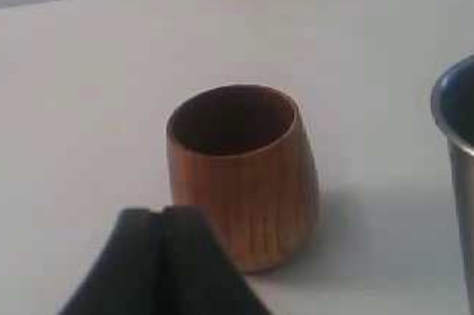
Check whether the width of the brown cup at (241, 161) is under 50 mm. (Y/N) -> N
